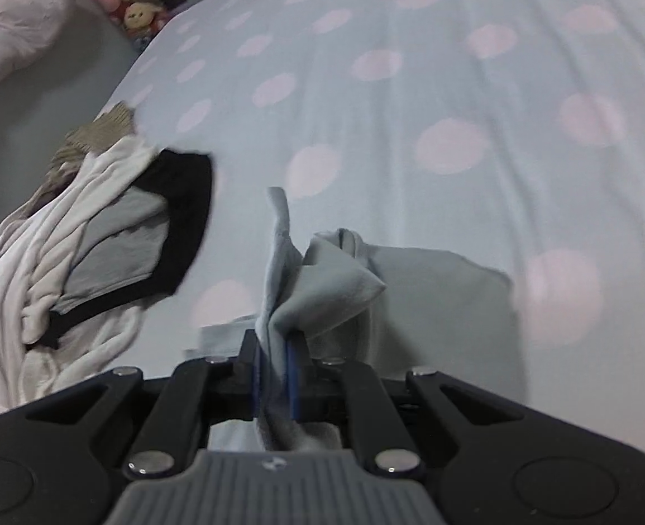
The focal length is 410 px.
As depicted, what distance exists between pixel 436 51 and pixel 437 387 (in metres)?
0.481

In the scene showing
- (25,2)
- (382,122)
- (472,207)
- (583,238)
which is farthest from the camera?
(25,2)

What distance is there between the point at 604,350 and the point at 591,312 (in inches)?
1.15

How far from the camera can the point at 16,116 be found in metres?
1.264

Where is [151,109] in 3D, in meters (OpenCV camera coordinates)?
(-0.323, -0.292, 0.715)

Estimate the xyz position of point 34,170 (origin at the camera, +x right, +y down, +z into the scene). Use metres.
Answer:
(-1.145, -0.362, 1.362)

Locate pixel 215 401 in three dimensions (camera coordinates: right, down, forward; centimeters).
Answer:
(-2.2, 3.0, 8.5)

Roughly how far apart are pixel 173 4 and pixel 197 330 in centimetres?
208.5

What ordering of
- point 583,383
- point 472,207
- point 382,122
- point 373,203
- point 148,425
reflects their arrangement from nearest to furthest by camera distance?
point 148,425 < point 583,383 < point 472,207 < point 373,203 < point 382,122

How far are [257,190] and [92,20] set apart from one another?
188.9cm

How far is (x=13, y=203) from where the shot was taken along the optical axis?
1.275 metres

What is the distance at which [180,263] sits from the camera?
1.432 ft

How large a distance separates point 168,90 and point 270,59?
0.804 feet

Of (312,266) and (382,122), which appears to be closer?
(312,266)

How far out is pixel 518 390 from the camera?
0.244 metres

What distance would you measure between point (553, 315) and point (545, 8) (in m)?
0.420

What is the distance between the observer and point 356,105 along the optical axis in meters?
0.459

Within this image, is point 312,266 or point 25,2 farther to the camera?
point 25,2

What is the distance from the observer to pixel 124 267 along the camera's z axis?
1.372 feet

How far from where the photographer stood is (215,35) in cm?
79.1

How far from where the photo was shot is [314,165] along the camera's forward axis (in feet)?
1.426

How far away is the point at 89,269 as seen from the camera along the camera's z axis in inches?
16.18

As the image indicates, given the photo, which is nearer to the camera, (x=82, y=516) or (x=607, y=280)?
(x=82, y=516)
